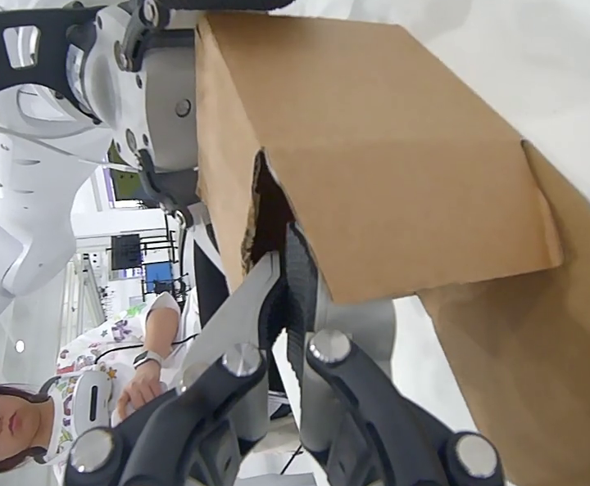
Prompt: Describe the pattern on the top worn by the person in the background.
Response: The top is white with small, colorful printed shapes scattered over it.

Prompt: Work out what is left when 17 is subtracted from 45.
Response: Subtracting 17 from 45 leaves 28.

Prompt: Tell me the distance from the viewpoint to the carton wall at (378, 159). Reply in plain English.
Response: Its depth is about 95 mm.

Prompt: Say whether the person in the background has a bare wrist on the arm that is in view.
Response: No, there is a watch or band on that wrist.

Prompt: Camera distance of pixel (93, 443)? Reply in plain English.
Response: About 71 mm.

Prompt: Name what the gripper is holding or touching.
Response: The edge of a brown cardboard box

